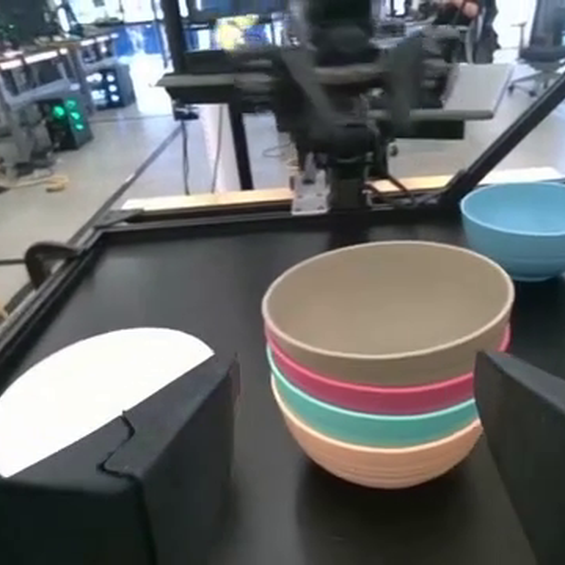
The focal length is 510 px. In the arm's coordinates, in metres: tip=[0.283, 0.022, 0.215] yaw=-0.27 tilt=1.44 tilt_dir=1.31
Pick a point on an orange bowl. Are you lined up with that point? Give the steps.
Orange bowl: at (380, 457)
Where the gripper would land if it went straight down: below the image
Error right in the image ~ 0.013 m
Error up in the image ~ 0.111 m
Image right, in the arm's axes = (cos(yaw), sin(yaw)) = (cos(-0.27), sin(-0.27)) = (0.964, -0.267)
Image up, in the arm's axes = (-sin(yaw), cos(yaw)) = (0.267, 0.964)
Move = error right * image right + error up * image up = 0.013 * (0.964, -0.267) + 0.111 * (0.267, 0.964) = (0.042, 0.104) m
Goal = tip + move = (0.283, 0.022) + (0.042, 0.104) = (0.325, 0.126) m
Length of the move = sqrt(0.042**2 + 0.104**2) = 0.112 m
Lined up (within 0.02 m)? 0.112 >= 0.02, so no
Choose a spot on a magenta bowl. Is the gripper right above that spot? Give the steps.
Magenta bowl: at (382, 399)
Where the gripper would land if it went straight down: below the image
Error right in the image ~ 0.015 m
Error up in the image ~ 0.112 m
Image right, in the arm's axes = (cos(yaw), sin(yaw)) = (cos(-0.27), sin(-0.27)) = (0.964, -0.267)
Image up, in the arm's axes = (-sin(yaw), cos(yaw)) = (0.267, 0.964)
Move = error right * image right + error up * image up = 0.015 * (0.964, -0.267) + 0.112 * (0.267, 0.964) = (0.044, 0.104) m
Goal = tip + move = (0.283, 0.022) + (0.044, 0.104) = (0.327, 0.126) m
Length of the move = sqrt(0.044**2 + 0.104**2) = 0.113 m
Lined up (within 0.02 m)? 0.113 >= 0.02, so no
